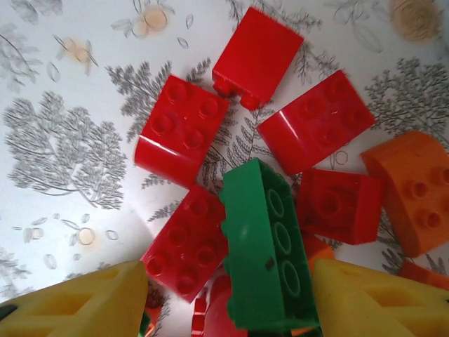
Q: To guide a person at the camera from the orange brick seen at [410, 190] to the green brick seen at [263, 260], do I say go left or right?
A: left
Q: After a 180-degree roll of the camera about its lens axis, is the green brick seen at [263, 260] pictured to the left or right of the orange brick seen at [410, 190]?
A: right
